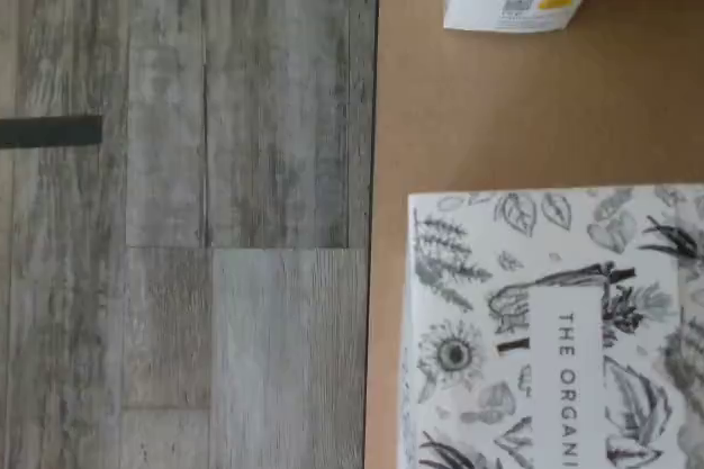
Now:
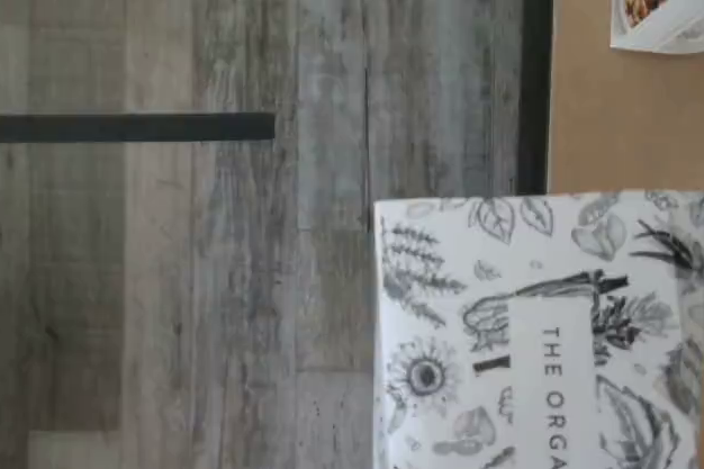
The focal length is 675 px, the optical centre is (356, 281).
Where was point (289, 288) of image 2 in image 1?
[116, 313]
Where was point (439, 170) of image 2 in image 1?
[287, 177]
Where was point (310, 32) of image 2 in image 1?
[143, 25]
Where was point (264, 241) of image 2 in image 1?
[89, 259]
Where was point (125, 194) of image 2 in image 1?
out of view
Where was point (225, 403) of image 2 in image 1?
[42, 444]
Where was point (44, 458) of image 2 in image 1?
out of view
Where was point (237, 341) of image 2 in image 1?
[57, 373]
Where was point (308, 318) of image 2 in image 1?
[137, 348]
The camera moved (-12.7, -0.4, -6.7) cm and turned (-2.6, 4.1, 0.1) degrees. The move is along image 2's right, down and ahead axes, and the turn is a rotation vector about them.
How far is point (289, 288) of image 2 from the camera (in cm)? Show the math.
In image 1: (116, 313)
Lens distortion: small
Without the rotation = (116, 313) rotated by (2.6, -4.1, -0.1) degrees = (60, 283)
Parallax in x = 60 - 289 = -229 px
Pixels from centre = 60 - 356 = -296 px
Depth = (focal length · move right - pixels from centre · move ahead) / parallax = (675 · (-12.7) - (-296) · (-6.7)) / (-229) = (-8572.5 - 1983.2) / (-229) = -10555.7 / (-229) = 46.1 cm
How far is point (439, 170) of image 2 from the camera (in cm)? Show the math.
In image 1: (287, 177)
Lens distortion: small
Without the rotation = (287, 177) rotated by (2.6, -4.1, -0.1) degrees = (237, 144)
Parallax in x = 237 - 439 = -202 px
Pixels from centre = 237 - 356 = -119 px
Depth = (focal length · move right - pixels from centre · move ahead) / parallax = (675 · (-12.7) - (-119) · (-6.7)) / (-202) = (-8572.5 - 797.3) / (-202) = -9369.8 / (-202) = 46.4 cm
